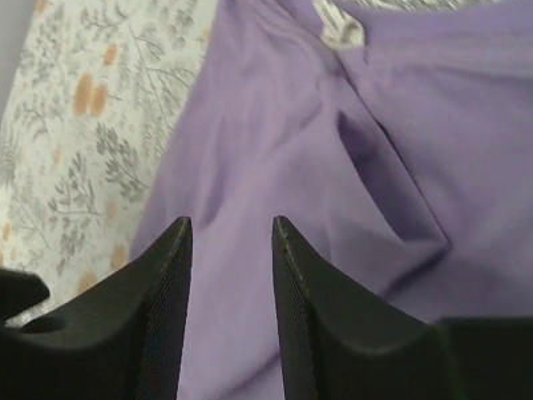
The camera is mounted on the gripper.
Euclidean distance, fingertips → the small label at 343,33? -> 11.5 cm
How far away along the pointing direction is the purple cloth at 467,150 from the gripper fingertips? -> 3.5 cm
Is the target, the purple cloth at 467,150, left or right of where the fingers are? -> right
